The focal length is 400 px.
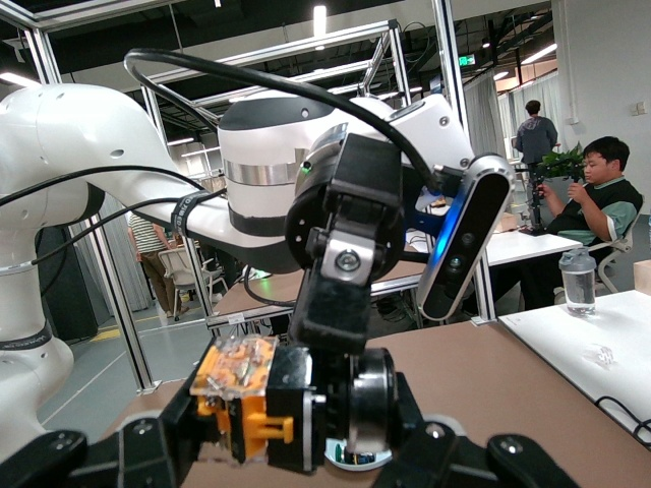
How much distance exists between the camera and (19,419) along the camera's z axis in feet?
1.843

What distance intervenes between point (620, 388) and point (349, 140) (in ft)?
3.142

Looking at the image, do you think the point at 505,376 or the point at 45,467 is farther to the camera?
the point at 505,376

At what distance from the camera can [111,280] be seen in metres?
1.243

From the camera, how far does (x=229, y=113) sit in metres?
0.306

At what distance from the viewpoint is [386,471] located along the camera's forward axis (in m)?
0.090

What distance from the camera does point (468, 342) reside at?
1164 mm

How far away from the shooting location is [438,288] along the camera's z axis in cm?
22.9

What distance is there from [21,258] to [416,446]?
59.2cm

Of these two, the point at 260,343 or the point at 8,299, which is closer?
the point at 260,343

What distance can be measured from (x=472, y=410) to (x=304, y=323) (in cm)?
87.0

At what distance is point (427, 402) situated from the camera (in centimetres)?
91.7

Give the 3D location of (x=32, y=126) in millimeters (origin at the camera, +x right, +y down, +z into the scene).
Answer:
(-300, -121, 396)

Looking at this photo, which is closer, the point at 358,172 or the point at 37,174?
the point at 358,172

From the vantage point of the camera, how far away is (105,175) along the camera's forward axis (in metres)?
0.413

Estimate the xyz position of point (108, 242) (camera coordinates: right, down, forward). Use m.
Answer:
(-0.696, -0.010, 1.240)

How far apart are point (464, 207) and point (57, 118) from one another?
0.412 m

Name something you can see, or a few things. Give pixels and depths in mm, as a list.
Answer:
- switch [275,407]: 118 mm
